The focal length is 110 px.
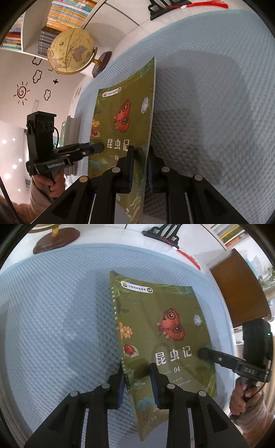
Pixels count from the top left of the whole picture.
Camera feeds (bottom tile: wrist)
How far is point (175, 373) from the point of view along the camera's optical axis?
0.14 meters

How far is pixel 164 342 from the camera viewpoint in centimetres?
14.7

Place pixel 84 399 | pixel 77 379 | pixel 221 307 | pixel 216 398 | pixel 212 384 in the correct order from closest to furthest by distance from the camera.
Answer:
pixel 84 399, pixel 77 379, pixel 212 384, pixel 216 398, pixel 221 307

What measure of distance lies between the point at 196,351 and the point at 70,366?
7.64 inches

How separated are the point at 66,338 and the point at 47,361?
3.9 cm

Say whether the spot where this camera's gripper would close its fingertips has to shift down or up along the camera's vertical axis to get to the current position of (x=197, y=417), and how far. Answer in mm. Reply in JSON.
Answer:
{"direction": "down", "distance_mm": 19}

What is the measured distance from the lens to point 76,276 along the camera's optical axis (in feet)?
0.40

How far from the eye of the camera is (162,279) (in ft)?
0.61

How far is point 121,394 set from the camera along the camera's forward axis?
3.16 inches

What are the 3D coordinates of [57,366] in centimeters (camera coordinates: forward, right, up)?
(9.6, -9.3, -3.3)

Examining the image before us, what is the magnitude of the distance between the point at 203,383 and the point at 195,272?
0.34 meters

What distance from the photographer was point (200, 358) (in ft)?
0.54

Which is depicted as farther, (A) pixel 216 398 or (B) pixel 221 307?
(B) pixel 221 307

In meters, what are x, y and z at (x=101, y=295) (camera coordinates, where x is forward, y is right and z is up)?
(0.132, -0.049, 0.059)

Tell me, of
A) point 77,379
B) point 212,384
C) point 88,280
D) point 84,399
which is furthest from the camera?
point 212,384

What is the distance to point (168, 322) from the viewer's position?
15.6cm

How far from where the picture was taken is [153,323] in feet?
0.48

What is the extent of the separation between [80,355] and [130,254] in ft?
0.71

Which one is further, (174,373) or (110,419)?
(174,373)

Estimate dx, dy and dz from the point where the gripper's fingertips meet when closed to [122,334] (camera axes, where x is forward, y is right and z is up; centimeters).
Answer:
(-0.7, -1.6, 3.9)

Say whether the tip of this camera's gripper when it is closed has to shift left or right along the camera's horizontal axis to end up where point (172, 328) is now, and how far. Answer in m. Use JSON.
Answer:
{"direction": "right", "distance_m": 0.056}

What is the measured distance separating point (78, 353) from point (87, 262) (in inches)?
5.96

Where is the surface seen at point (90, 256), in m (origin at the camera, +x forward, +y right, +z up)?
(0.137, -0.086, 0.153)

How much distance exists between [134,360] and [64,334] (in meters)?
0.09

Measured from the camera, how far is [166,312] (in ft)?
0.52

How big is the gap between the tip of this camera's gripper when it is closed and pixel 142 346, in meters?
0.03

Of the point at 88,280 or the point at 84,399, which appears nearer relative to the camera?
the point at 84,399
